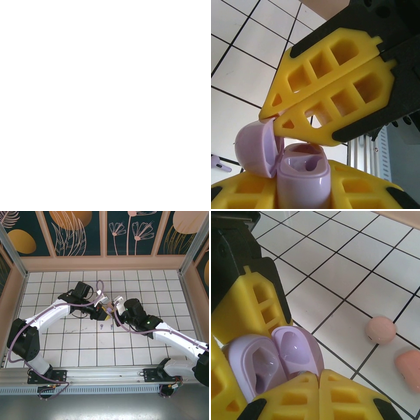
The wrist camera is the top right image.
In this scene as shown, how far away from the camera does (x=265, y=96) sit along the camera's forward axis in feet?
1.028

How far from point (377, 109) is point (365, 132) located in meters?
0.010

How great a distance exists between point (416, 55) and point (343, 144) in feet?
1.080

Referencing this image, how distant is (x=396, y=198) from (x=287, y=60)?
2.75 inches

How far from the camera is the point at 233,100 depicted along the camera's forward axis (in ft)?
0.901

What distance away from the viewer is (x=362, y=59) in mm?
73

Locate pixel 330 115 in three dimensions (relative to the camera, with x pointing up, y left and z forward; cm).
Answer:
(-0.5, -0.6, 7.5)

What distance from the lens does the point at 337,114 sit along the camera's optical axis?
0.245 ft

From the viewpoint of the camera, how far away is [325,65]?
0.266ft

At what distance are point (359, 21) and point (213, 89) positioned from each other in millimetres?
262

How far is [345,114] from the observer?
8.4cm

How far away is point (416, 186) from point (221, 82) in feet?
1.640

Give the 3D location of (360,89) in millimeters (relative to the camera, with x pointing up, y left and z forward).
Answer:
(7, -21, 84)

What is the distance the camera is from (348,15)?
3.00 inches

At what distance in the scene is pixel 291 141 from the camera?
30.4cm

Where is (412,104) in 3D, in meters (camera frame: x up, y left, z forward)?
(0.000, -0.036, 0.067)

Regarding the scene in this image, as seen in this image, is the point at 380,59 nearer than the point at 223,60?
Yes

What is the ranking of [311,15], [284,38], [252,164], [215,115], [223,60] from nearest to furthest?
[252,164] → [215,115] → [223,60] → [284,38] → [311,15]

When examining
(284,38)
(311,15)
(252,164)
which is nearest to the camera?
(252,164)

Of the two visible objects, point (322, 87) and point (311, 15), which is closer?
point (322, 87)

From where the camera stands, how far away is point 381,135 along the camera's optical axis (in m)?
0.467

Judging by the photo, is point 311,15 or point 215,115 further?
point 311,15

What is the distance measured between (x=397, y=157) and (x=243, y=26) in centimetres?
48.8
